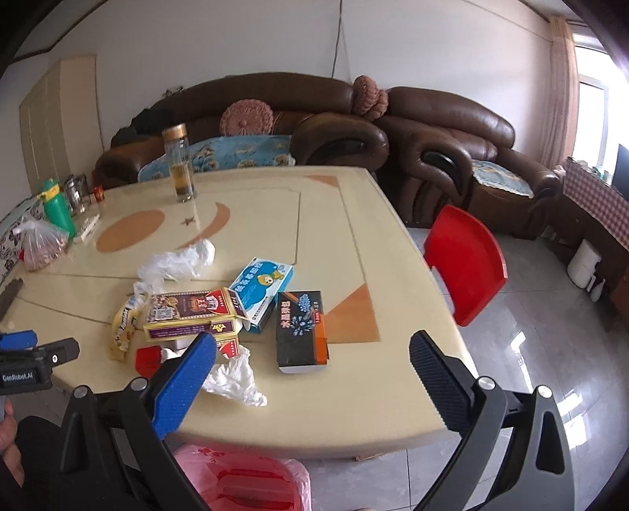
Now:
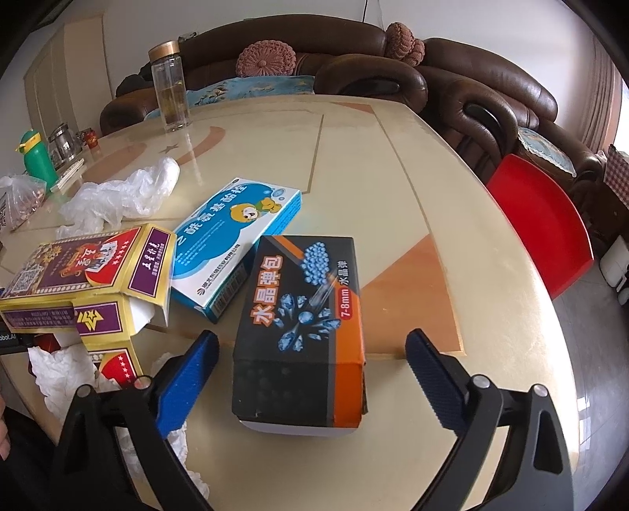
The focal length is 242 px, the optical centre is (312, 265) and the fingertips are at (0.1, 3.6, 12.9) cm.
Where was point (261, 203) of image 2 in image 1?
[273, 274]
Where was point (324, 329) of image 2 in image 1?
[310, 327]
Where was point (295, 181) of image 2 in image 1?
[287, 255]
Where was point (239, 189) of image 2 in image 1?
[258, 265]
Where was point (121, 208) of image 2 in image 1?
[188, 274]
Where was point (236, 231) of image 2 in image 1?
[264, 290]
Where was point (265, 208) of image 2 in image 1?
[276, 277]
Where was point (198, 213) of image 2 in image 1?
[239, 279]
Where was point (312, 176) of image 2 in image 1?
[297, 249]
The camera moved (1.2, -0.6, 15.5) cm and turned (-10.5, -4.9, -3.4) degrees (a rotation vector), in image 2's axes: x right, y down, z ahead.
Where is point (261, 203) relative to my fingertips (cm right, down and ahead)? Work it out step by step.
Match in image 1: (273, 274)
Lens distortion: small
Corrected for the turn = (273, 274) rotated by (10.5, 4.9, 3.4) degrees = (295, 228)
Shift in x = 295 - 261 = 34 px
Pixels from centre = 295 - 312 = -17 px
Depth = (focal length * move right - pixels from centre * move ahead) / shift = (242 * 1.2 - (-17) * 15.5) / 34 = (290.4 - (-263.5)) / 34 = 553.9 / 34 = 16.3 cm
Right of the camera ~ -3.5 cm
Down from the camera ~ -4.4 cm
Offset = (right, down, depth) - fingertips = (-3.5, -4.4, 16.3) - (0.1, 3.6, 12.9) = (-3.6, -8.0, 3.4) cm
Would the fingertips close on that exact spot? no
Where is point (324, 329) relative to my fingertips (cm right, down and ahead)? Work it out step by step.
Match in image 1: (310, 327)
Lens distortion: small
Corrected for the turn = (310, 327) rotated by (10.5, 4.9, 3.4) degrees = (328, 282)
Shift in y = 282 - 329 = -47 px
Pixels from centre = 282 - 265 = 17 px
Depth = (focal length * move down - pixels from centre * move ahead) / shift = (242 * (-0.6) - 17 * 15.5) / (-47) = (-145.2 - 263.5) / (-47) = -408.7 / (-47) = 8.7 cm
Right of the camera = (x - centre x) * depth / focal length = (324 - 312) * 8.7 / 242 = 0.4 cm
Down from the camera = (y - centre y) * depth / focal length = (329 - 265) * 8.7 / 242 = 2.3 cm
Offset = (right, down, depth) - fingertips = (0.4, 2.3, 8.7) - (0.1, 3.6, 12.9) = (0.3, -1.3, -4.2) cm
Would the fingertips close on that exact spot? no
